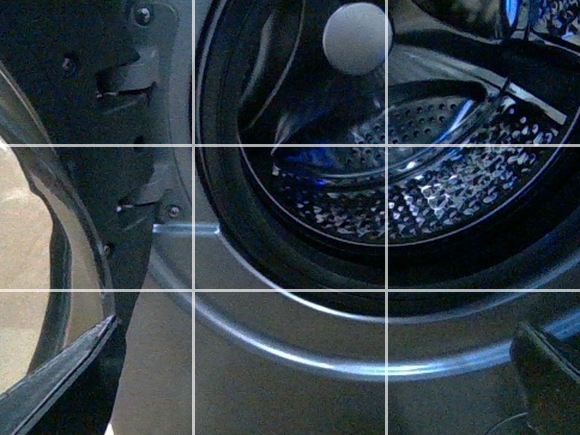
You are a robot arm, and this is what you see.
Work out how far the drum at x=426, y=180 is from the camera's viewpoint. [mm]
787 mm

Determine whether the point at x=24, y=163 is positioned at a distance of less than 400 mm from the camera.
yes

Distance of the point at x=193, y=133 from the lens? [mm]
357 mm

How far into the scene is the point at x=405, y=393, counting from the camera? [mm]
517 mm

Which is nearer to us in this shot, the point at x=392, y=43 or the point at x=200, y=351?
the point at x=200, y=351

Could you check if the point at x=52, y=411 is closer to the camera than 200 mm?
yes

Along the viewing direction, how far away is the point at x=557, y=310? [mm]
474 mm

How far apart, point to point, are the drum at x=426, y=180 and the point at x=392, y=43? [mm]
219 mm

